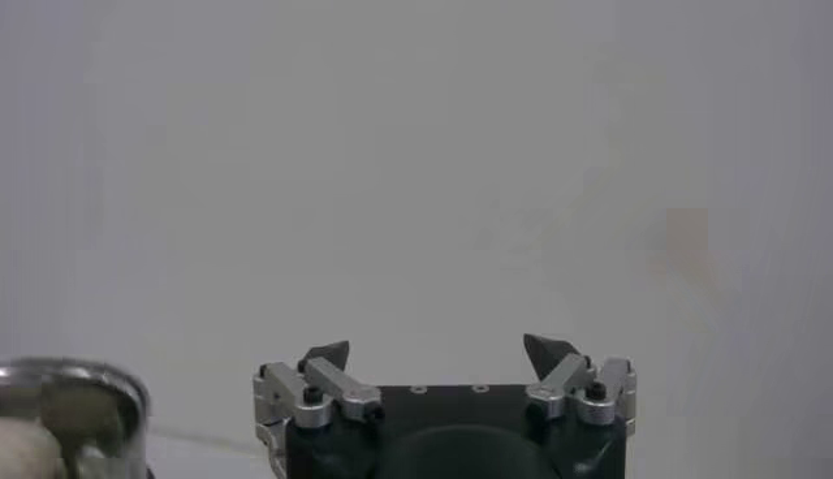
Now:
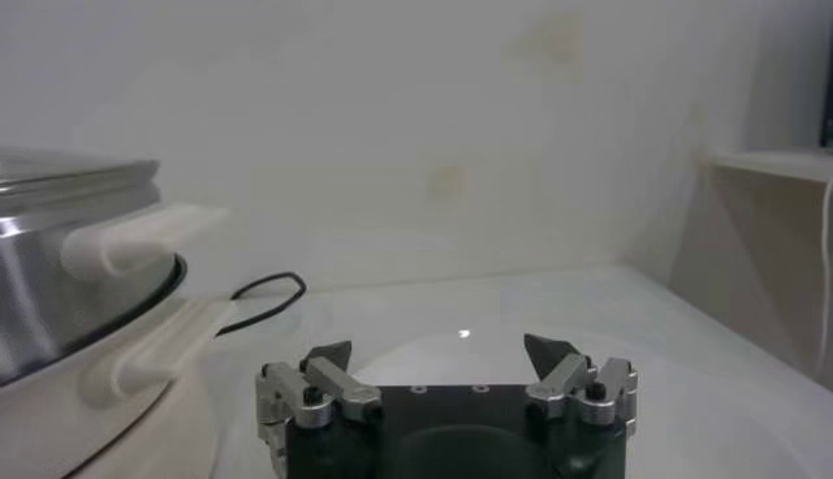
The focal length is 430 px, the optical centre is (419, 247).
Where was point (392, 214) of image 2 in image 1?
hidden
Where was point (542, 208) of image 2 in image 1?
[642, 436]
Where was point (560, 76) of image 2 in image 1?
[683, 283]
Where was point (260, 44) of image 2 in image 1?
[339, 213]
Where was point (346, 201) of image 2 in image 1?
[404, 381]
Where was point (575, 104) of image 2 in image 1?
[702, 320]
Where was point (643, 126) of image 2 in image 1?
[806, 361]
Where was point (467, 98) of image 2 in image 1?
[558, 294]
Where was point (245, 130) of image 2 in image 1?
[312, 292]
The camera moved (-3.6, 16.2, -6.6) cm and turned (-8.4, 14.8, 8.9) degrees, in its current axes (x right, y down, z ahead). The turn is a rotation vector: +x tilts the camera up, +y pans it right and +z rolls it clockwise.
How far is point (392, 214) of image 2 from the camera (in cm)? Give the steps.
Same point in image 1: hidden, so can't triangulate
Depth ≈ 60.4 cm
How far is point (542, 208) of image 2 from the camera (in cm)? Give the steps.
Same point in image 1: (642, 436)
Lens distortion: small
Without the rotation = (642, 436) rotated by (8.4, -14.8, -8.9) degrees = (527, 328)
Parallax in y = 328 - 208 = 120 px
Pixels from centre = 328 - 247 = 81 px
Depth = (focal length × move down - pixels from centre × move ahead) / parallax = (430 × 16.2 - 81 × (-6.6)) / 120 = (6966 - (-534.6)) / 120 = 7500.6 / 120 = 62.5 cm
